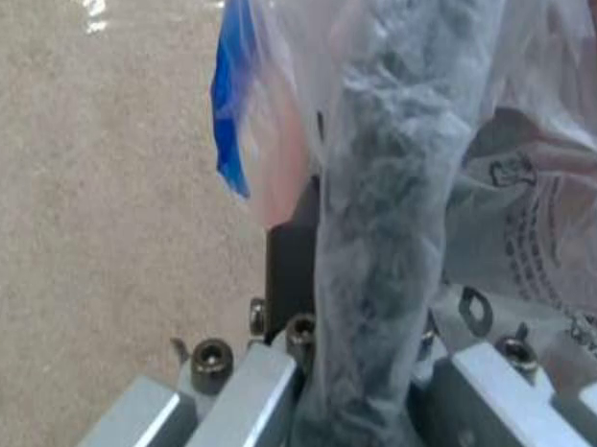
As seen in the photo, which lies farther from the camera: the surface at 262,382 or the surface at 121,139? The surface at 121,139.
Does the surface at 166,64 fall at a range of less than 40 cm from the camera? No.
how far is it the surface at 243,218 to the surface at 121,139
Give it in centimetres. Roughly 13.3 cm.
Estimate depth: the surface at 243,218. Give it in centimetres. Roughly 46.3 cm.
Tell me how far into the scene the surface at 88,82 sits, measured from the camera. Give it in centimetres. Roughly 46.0 cm.
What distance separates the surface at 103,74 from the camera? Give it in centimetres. Roughly 46.3 cm.
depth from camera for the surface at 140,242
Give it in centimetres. Roughly 44.1 cm.
